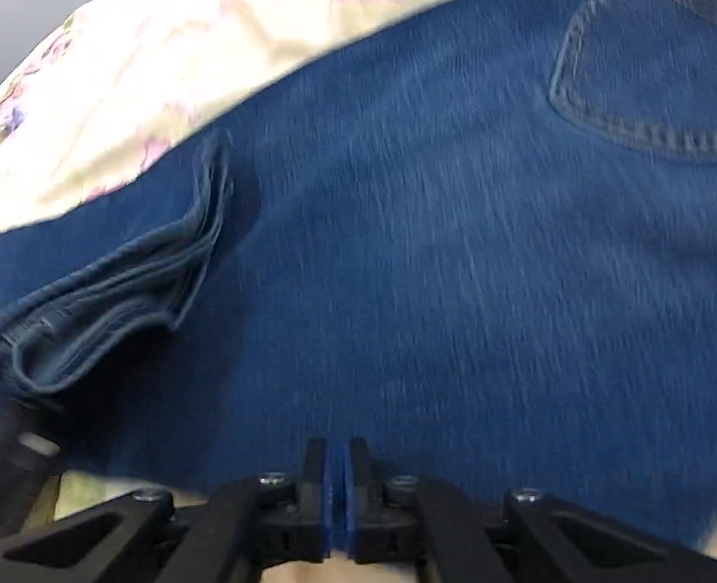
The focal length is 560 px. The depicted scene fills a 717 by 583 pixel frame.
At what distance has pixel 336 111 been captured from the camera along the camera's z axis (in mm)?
268

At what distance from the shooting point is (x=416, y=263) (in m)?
0.186

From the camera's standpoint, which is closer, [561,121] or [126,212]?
[561,121]

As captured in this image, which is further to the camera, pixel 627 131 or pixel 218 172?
pixel 218 172

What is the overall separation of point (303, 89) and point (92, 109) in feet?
0.960

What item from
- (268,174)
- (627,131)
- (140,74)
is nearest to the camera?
(627,131)

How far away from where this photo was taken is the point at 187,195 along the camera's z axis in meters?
0.306

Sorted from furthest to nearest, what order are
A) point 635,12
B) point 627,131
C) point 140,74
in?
point 140,74, point 635,12, point 627,131

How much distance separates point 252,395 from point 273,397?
11mm

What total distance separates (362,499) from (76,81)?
2.108ft

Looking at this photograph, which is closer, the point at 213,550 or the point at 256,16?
the point at 213,550

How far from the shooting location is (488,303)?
0.165m

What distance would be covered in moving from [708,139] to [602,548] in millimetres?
133

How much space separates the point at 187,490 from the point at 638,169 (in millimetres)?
186

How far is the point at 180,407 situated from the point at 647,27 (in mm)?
244

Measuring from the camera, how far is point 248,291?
0.758ft

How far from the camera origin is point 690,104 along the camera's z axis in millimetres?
155

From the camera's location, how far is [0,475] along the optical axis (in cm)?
18.2

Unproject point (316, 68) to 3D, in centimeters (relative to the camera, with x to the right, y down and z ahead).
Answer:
(-2.2, -12.2, 29.6)

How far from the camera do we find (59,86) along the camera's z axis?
605mm

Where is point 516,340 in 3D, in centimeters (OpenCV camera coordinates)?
(4.4, 1.3, 15.6)

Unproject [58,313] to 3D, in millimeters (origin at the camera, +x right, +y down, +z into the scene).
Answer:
(-128, 8, 220)

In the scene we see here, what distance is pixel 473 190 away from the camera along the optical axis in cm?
18.7
